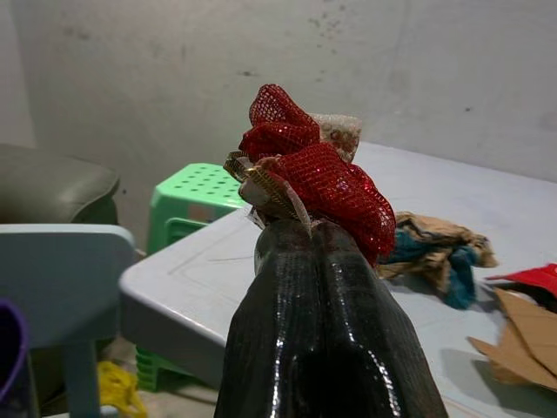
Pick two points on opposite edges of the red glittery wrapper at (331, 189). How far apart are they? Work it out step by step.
Actual span ≈ 6.7 cm
Endpoints: (250, 108), (391, 249)
Span in the image = sqrt((391 - 250)^2 + (249 - 108)^2) = 199 px
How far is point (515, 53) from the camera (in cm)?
82.3
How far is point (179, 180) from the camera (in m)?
0.861
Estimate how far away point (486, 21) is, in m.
0.818
